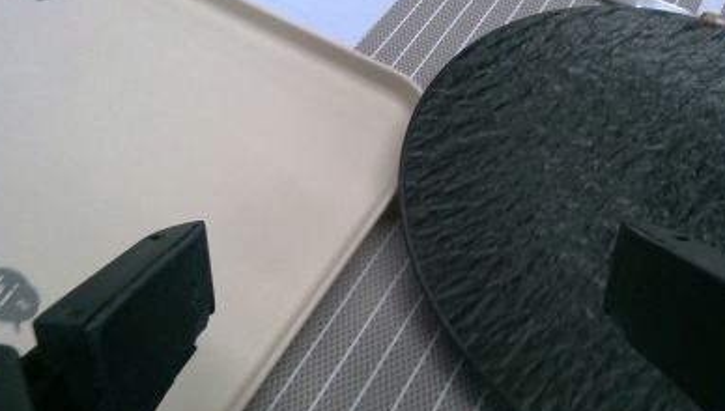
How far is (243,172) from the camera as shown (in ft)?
0.631

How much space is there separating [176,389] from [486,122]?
0.169 metres

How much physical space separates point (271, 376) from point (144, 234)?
0.086 meters

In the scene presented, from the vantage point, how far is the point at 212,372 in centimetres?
15.5

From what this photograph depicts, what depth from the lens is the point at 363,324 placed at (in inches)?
6.41

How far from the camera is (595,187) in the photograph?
17.4 cm

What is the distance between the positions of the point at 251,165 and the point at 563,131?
0.146 metres

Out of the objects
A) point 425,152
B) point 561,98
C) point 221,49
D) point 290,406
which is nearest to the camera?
point 290,406

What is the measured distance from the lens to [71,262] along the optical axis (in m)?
0.177

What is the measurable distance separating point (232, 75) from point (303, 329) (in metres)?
0.139

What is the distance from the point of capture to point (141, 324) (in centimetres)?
6.7

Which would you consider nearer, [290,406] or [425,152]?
[290,406]

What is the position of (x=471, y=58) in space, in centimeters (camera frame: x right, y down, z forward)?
(5.2, -6.9, 19.1)

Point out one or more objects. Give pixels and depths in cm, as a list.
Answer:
- tray (206, 127): 20.4 cm
- plate (555, 174): 17.6 cm

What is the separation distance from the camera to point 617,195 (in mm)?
172

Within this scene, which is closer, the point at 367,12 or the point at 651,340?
the point at 651,340

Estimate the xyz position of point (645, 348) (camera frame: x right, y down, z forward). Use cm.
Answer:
(5.6, 2.8, 7.9)

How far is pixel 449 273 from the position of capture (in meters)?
0.149
